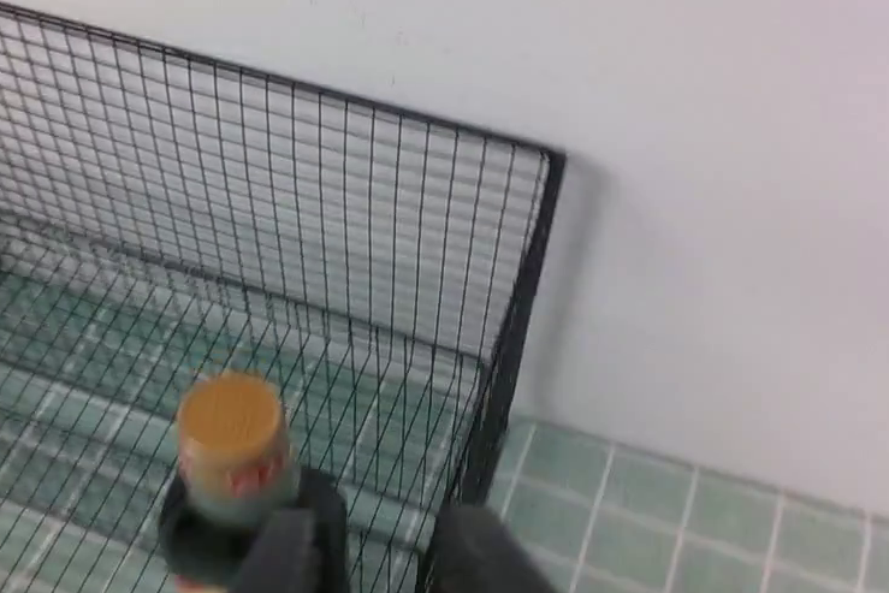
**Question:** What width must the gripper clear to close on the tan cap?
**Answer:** 3.4 cm

